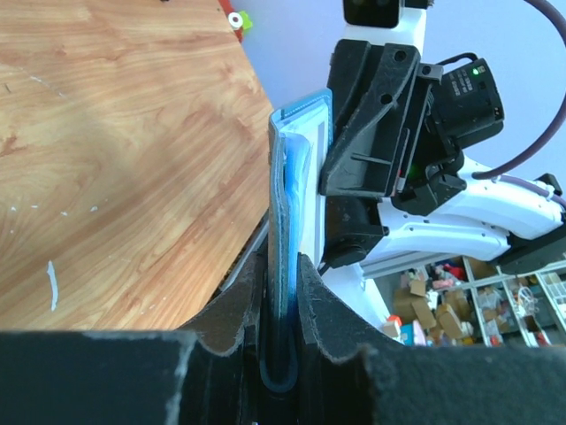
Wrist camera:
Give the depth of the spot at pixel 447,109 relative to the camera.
Close to 12.5 inches.
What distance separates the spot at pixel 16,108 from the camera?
Close to 10.8 inches.
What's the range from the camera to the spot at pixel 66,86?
That's 12.6 inches.
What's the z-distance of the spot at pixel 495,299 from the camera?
Estimated at 176.9 inches.
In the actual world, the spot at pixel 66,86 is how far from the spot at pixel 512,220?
Looks like 19.6 inches.
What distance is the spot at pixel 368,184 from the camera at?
About 10.1 inches from the camera.
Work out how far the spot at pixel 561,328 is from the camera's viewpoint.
Approximately 158.0 inches.
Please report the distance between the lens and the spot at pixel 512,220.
18.2 inches.
